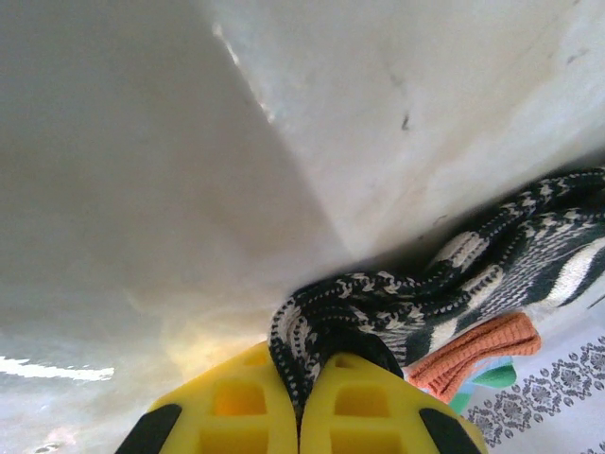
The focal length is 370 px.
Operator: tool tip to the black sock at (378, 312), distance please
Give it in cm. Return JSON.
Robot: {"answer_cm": 2.5}
